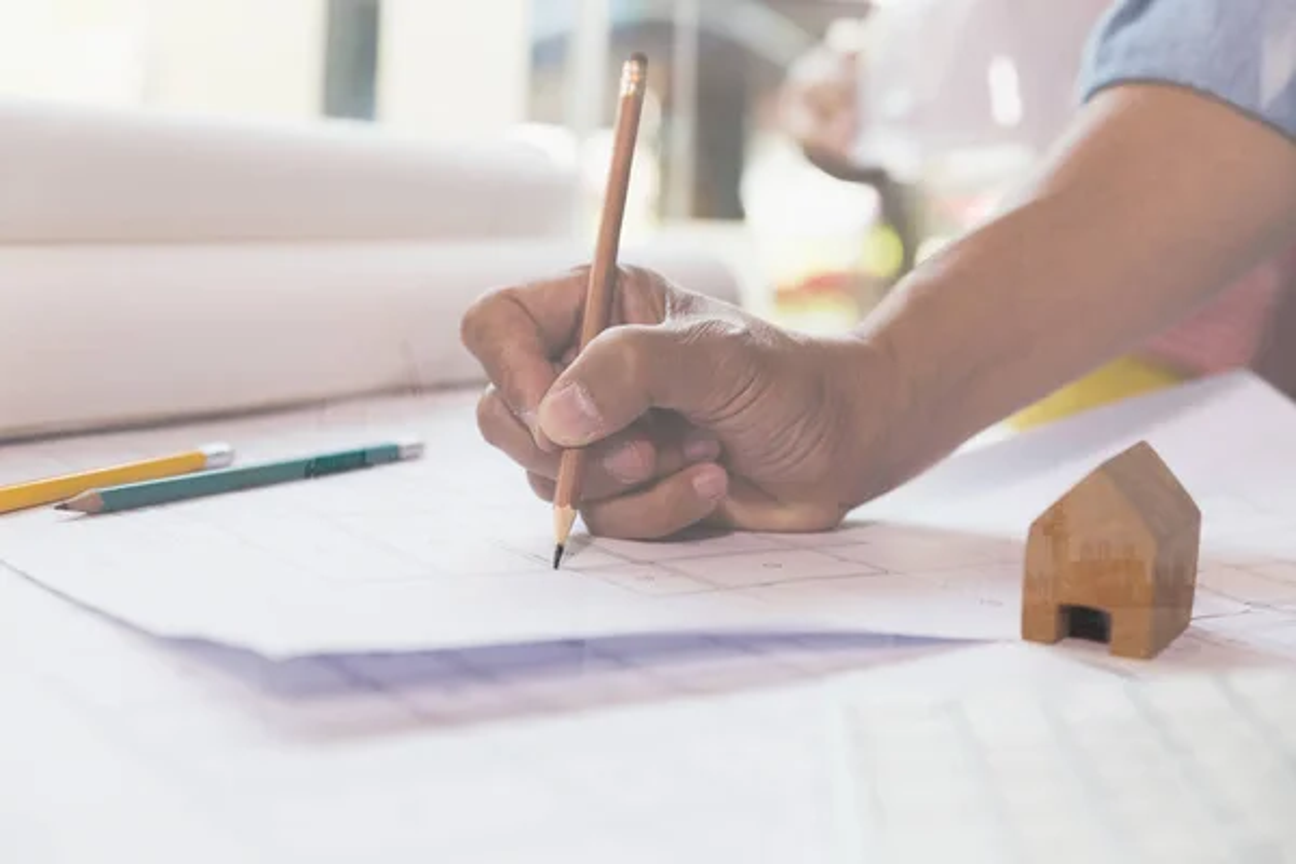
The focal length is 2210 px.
<question>Does the small wooden block near <1115, 560> measure wider than 0.02 m across? Reply YES or NO.</question>
<answer>YES</answer>
<question>Does the wooden pencil near <601, 279> measure wider than 0.02 m across? Reply YES or NO.</question>
<answer>NO</answer>
<question>How far is the green pencil near <238, 476> from where the picture was taken?</question>
<answer>Measured from the camera, the green pencil near <238, 476> is 0.830 m away.</answer>
<question>wondering how long the wooden pencil near <601, 279> is</question>
<answer>At its longest, the wooden pencil near <601, 279> measures roughly 0.179 m.</answer>
